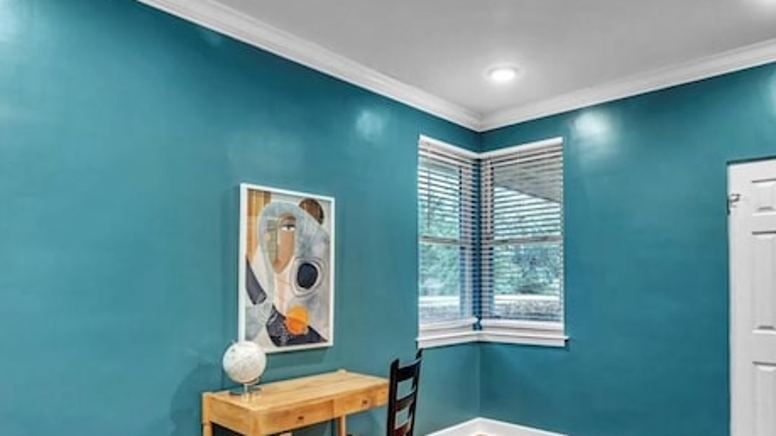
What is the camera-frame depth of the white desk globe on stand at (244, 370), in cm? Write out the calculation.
Edges: (244, 340), (244, 393)
Physical size across the line of sight ≈ 25.9 cm
Size in the image = 393 - 340 = 53 px
Focal length ≈ 480 px
Depth = focal length × physical size / size in the image = 480 × 25.9 / 53 = 234.6 cm
